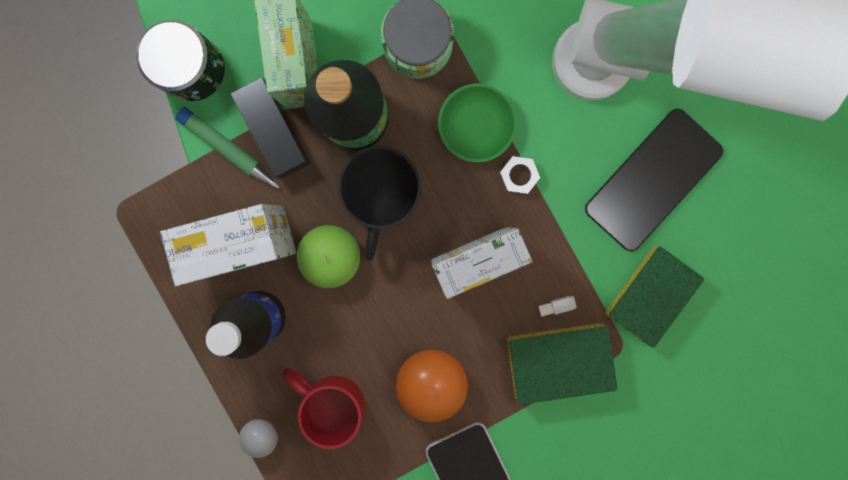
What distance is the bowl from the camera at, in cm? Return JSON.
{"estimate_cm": 124}
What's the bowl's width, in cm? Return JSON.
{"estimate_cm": 9}
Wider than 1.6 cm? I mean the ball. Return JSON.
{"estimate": true}
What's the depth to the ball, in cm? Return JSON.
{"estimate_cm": 121}
